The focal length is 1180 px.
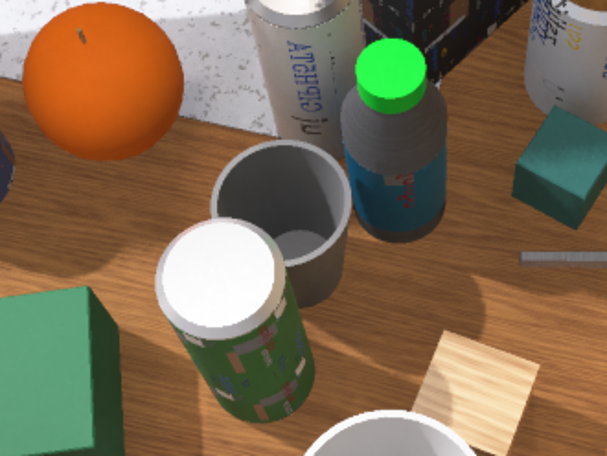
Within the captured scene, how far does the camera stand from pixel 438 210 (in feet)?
1.974

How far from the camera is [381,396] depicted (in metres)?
0.582

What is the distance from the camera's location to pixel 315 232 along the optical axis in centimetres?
61.9

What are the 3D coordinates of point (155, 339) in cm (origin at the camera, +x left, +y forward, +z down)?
(7.6, 60.8, 5.7)

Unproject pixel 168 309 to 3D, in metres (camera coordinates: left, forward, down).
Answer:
(0.054, 0.471, 0.033)

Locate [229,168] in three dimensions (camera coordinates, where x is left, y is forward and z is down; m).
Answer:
(0.035, 0.555, -0.028)

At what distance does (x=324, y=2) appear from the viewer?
0.520 m

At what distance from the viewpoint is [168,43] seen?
61.7 centimetres

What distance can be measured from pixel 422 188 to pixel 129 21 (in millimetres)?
173

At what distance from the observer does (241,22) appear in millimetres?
682

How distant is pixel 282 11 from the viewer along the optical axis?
20.47 inches

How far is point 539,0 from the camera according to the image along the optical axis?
1.850 ft

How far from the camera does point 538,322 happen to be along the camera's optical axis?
590 millimetres
